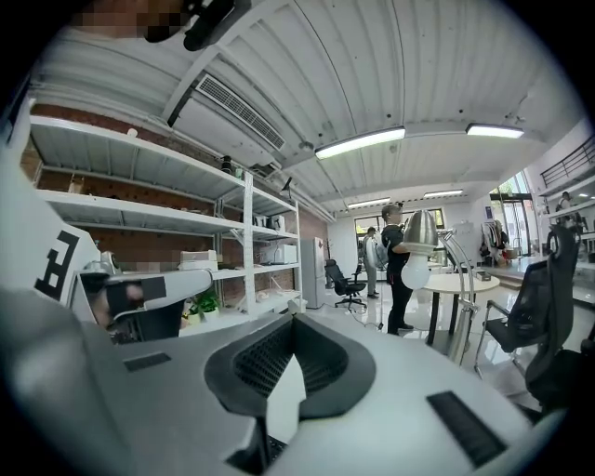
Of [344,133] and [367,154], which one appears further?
[367,154]

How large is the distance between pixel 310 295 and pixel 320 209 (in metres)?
2.595

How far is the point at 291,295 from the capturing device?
6.114ft

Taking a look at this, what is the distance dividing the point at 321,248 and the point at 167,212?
2816mm

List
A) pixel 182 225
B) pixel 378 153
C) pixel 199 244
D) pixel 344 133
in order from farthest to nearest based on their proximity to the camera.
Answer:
pixel 378 153 → pixel 344 133 → pixel 199 244 → pixel 182 225

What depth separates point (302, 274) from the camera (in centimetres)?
298.1

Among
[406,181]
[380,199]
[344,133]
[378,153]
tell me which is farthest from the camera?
[380,199]

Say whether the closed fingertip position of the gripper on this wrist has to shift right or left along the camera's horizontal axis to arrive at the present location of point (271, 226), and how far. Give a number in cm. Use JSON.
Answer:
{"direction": "left", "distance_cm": 31.2}

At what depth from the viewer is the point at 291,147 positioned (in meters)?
2.105

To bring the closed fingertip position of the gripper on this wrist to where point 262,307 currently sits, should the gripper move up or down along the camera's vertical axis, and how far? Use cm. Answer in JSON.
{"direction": "down", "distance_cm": 62.1}

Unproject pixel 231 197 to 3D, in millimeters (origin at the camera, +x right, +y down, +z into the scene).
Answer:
(-764, -551, 1545)

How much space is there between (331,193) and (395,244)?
307.0 centimetres

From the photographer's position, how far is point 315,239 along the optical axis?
9.596 ft

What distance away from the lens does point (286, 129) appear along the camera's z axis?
173.0 centimetres

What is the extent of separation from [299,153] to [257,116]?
1.071 metres

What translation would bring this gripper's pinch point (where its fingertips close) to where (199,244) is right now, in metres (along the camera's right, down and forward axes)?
(-1.098, -0.044, 1.340)

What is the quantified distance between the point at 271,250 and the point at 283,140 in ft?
5.016

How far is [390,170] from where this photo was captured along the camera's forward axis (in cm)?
267.6

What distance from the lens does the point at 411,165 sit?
2381 mm

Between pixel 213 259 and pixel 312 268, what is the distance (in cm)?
214.9

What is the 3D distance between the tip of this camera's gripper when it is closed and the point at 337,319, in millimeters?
2565

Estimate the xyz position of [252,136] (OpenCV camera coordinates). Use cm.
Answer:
(-55.4, -138.4, 151.5)

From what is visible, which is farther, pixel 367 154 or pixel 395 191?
pixel 395 191

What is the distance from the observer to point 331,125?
1655 millimetres

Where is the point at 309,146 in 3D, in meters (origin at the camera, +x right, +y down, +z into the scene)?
(0.171, -1.251, 1.598)

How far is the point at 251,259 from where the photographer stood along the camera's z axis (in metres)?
1.314

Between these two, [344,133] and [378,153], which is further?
[378,153]
